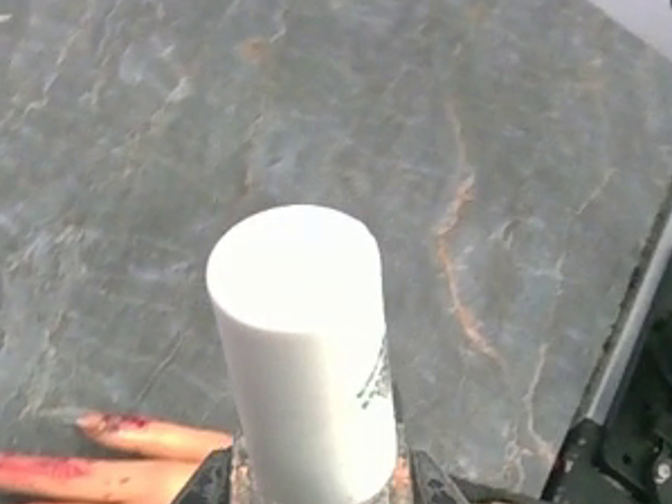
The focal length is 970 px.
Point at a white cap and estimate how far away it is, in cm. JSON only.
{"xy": [297, 259], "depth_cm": 8.5}
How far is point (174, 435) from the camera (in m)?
0.409
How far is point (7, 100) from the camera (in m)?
0.483
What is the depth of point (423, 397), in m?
0.497
